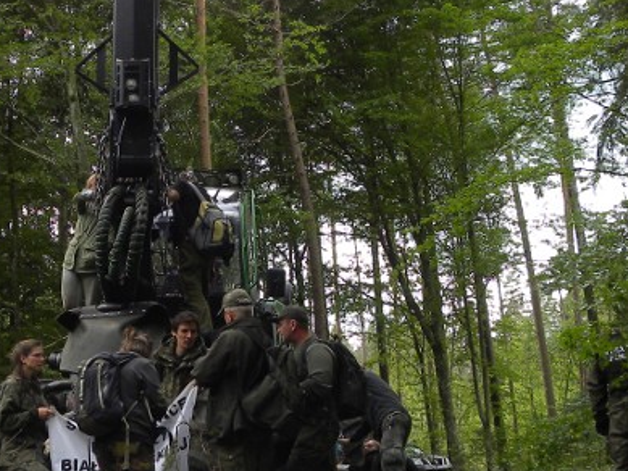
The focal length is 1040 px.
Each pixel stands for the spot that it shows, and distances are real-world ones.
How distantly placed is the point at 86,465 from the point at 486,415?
15.5 m

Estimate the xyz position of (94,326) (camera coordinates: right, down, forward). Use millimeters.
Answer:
(-1660, 689, 7758)

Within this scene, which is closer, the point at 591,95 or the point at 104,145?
the point at 104,145

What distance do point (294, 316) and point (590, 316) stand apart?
244 cm

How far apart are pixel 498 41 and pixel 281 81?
184 inches

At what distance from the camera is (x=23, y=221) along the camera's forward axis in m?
20.1

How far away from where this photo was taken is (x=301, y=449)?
6759 mm

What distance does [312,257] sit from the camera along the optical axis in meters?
18.5

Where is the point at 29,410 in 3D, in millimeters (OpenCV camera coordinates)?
(-1974, 1217, 7113)

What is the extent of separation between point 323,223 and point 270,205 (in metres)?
5.03

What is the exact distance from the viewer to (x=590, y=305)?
324 inches

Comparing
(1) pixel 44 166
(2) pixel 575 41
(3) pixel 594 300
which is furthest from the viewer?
(1) pixel 44 166

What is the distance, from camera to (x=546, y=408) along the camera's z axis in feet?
90.6

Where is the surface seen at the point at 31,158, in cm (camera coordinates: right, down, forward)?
(-514, -139, 1852)

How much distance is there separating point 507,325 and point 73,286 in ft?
55.9

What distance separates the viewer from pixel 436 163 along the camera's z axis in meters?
21.2

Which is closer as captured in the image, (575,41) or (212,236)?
(212,236)

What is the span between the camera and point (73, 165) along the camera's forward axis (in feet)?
49.7

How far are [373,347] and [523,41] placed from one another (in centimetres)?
1572

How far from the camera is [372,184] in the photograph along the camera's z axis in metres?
21.9

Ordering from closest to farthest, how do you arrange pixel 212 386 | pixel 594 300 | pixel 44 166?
pixel 212 386 < pixel 594 300 < pixel 44 166

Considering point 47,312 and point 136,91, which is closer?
point 136,91

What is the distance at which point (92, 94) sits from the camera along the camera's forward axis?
16721 mm
